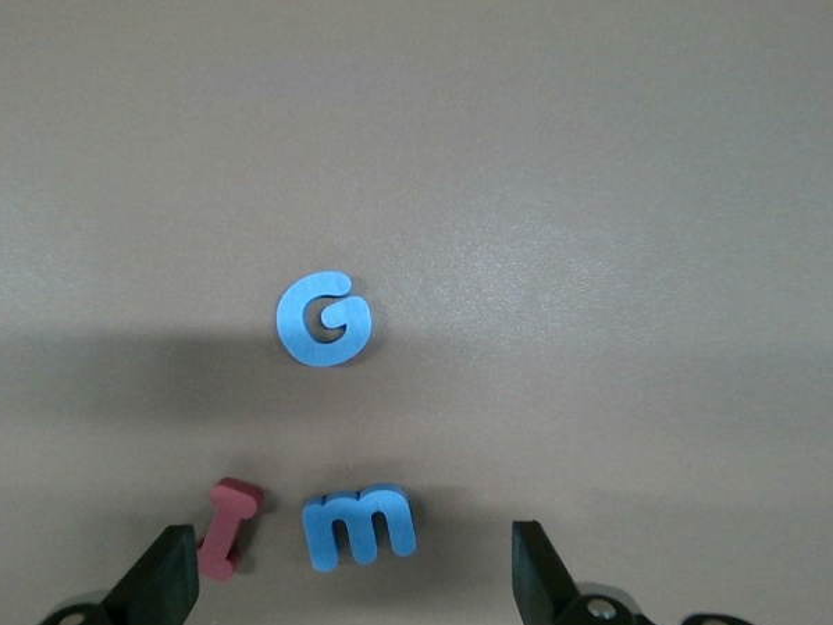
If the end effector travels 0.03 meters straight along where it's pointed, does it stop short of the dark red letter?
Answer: Nope
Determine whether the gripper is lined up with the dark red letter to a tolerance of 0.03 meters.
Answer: Nope
